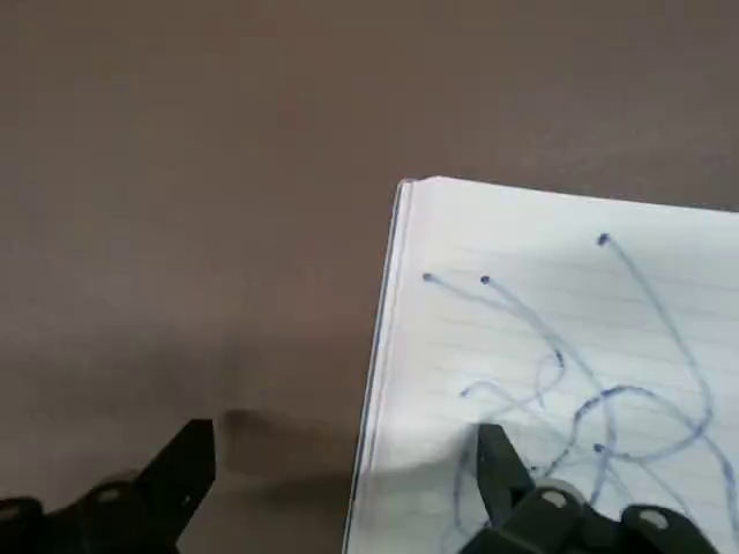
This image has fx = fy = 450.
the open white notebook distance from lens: 142 mm
